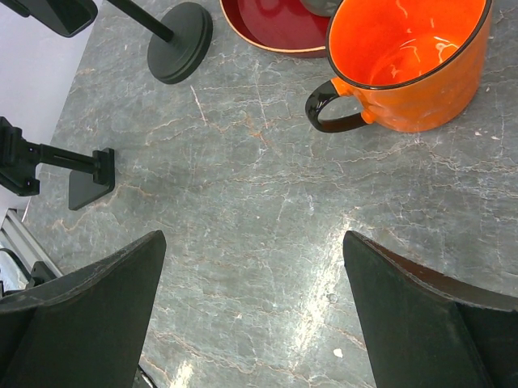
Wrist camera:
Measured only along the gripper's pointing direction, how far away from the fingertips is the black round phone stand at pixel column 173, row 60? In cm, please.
31.8 centimeters.
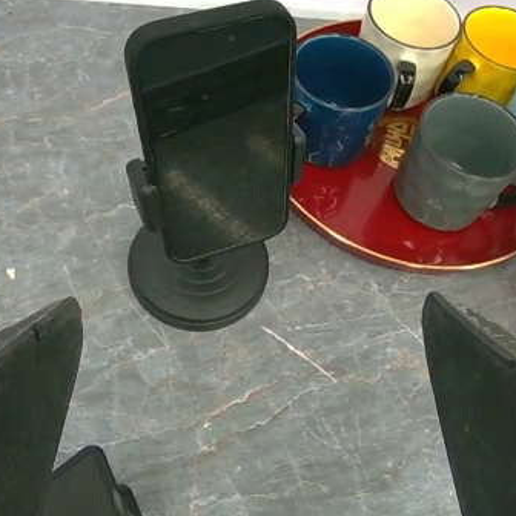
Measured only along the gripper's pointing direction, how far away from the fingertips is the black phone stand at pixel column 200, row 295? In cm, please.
17.7 centimeters.
